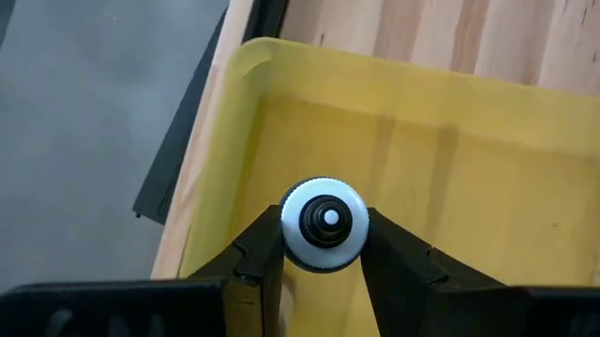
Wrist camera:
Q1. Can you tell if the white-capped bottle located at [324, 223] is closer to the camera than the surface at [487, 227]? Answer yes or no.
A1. yes

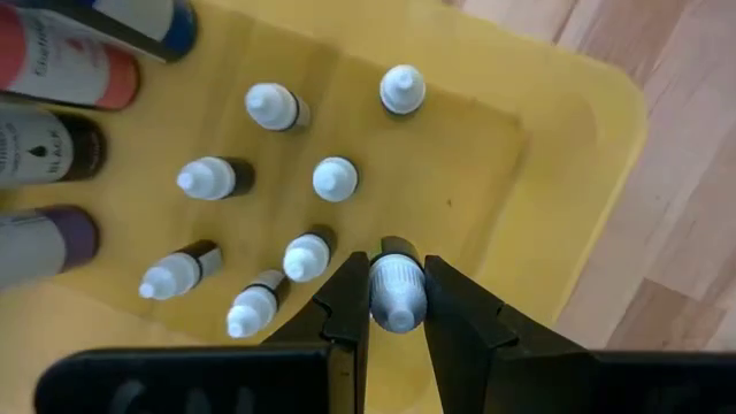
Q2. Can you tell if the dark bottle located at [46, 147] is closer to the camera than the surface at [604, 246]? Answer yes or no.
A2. yes

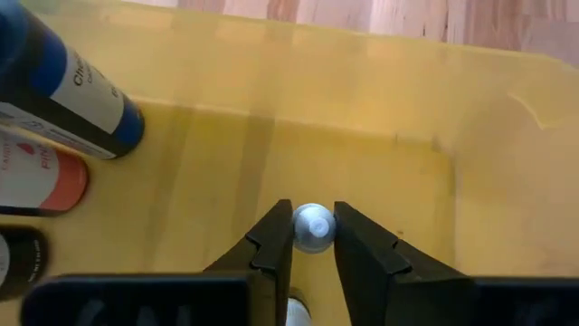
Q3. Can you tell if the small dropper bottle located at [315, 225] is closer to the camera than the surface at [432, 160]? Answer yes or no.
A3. yes

